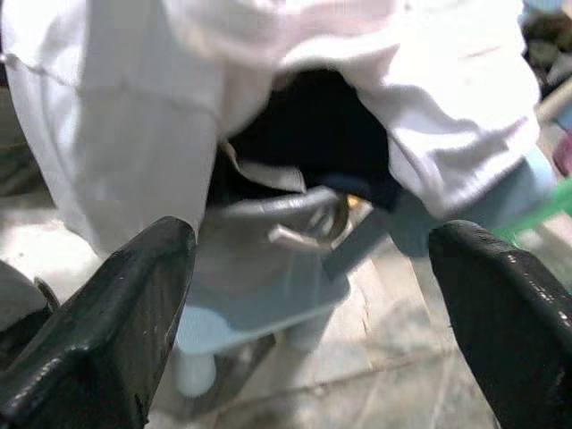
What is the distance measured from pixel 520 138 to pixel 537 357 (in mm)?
254

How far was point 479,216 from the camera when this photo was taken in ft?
1.004

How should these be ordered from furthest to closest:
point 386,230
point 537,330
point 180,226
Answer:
point 386,230 > point 180,226 > point 537,330

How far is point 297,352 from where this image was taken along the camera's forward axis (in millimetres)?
784

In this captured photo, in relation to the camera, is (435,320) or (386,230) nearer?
(386,230)

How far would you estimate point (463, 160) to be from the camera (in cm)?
26.0

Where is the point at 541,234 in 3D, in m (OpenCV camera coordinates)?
(0.800, 0.072, 1.121)

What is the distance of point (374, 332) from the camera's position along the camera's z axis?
2.769 feet

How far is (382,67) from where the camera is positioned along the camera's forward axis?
246 mm

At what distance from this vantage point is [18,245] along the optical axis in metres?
0.798

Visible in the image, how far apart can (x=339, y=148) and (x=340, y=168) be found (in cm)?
1.6

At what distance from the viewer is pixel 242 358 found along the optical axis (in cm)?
75.5

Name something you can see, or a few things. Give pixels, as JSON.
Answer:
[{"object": "metal hanger hook", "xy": [313, 228]}]

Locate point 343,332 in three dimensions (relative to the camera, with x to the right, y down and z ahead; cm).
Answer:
(13.6, 27.6, 82.9)

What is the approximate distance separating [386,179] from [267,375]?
59.3 centimetres

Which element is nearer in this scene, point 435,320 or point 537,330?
point 537,330

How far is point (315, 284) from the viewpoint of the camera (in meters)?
0.599

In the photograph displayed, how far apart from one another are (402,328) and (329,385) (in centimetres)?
22.9
